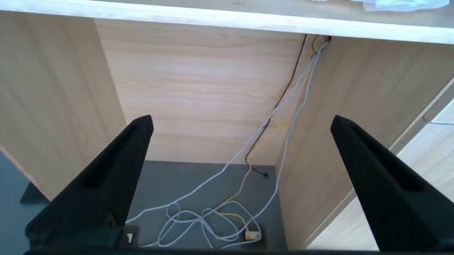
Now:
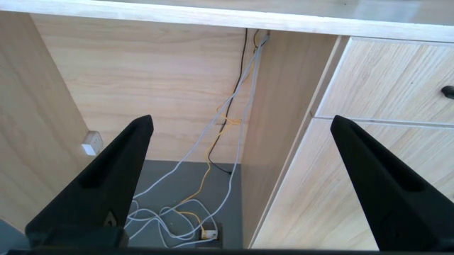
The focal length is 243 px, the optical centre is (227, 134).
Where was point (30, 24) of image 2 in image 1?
[92, 29]
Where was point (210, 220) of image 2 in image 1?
[253, 221]
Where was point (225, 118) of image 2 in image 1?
[268, 121]
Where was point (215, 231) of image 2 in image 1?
[258, 233]
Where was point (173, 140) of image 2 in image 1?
[211, 142]
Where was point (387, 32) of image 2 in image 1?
out of view
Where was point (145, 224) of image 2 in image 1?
[190, 226]
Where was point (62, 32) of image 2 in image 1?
[121, 37]
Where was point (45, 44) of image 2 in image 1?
[102, 49]
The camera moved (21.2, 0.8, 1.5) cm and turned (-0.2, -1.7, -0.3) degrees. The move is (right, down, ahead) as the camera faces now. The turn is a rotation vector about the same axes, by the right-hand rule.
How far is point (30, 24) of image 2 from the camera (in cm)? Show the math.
Match in image 1: (92, 29)
Lens distortion: small
With the camera's turn undone = (92, 29) rotated by (0.2, 1.7, 0.3) degrees = (102, 29)
Shift in x = 102 - 30 = 72 px
Pixels from centre = 102 - 227 = -125 px
Depth = (focal length * move right - pixels from centre * move ahead) / shift = (243 * 21.2 - (-125) * 1.5) / 72 = (5151.6 - (-187.5)) / 72 = 5339.1 / 72 = 74.2 cm
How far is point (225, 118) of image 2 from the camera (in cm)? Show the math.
Match in image 1: (268, 121)
Lens distortion: small
With the camera's turn undone = (268, 121) rotated by (0.2, 1.7, 0.3) degrees = (276, 120)
Shift in x = 276 - 225 = 51 px
Pixels from centre = 276 - 227 = 49 px
Depth = (focal length * move right - pixels from centre * move ahead) / shift = (243 * 21.2 - 49 * 1.5) / 51 = (5151.6 - 73.5) / 51 = 5078.1 / 51 = 99.6 cm
